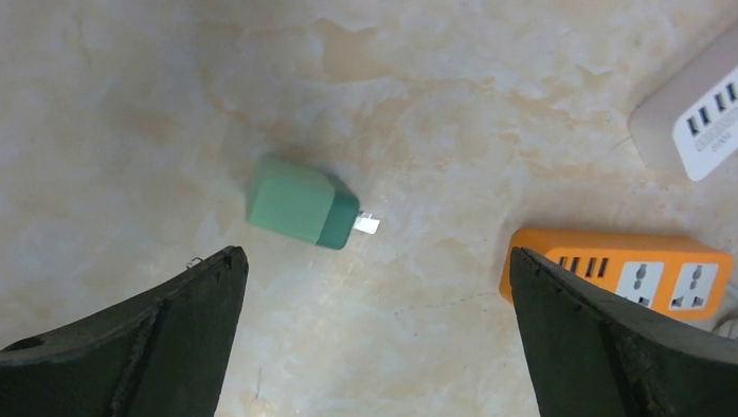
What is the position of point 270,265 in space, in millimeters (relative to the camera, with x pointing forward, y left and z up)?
(242, 52, -30)

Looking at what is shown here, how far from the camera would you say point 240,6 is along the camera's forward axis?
0.656 ft

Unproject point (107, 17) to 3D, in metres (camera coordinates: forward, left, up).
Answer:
(0.187, 0.108, 0.079)

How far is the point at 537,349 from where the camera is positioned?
0.399 ft

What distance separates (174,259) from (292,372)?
0.095 metres

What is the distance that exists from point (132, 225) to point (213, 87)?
0.076 meters

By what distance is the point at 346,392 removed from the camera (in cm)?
28.1

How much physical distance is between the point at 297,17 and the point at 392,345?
19.2cm

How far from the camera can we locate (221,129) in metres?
0.214

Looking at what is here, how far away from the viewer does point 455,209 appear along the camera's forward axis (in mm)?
263

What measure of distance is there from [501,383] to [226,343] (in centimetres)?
24.3

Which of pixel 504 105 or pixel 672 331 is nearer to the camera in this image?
pixel 672 331

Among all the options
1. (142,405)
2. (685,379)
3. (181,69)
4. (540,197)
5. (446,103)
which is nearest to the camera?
(685,379)

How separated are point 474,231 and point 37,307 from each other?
228 millimetres

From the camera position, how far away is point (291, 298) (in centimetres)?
25.1

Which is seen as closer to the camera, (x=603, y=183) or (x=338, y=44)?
(x=338, y=44)

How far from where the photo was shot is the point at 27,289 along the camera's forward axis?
0.212 metres

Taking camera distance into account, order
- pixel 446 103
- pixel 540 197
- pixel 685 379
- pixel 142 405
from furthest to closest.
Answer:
pixel 540 197 → pixel 446 103 → pixel 142 405 → pixel 685 379

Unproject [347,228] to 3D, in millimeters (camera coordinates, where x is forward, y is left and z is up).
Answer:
(204, 9, -9)

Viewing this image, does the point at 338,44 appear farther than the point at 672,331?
Yes

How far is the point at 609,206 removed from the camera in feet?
0.973

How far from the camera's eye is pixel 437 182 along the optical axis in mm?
255

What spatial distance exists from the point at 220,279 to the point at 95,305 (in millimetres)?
136
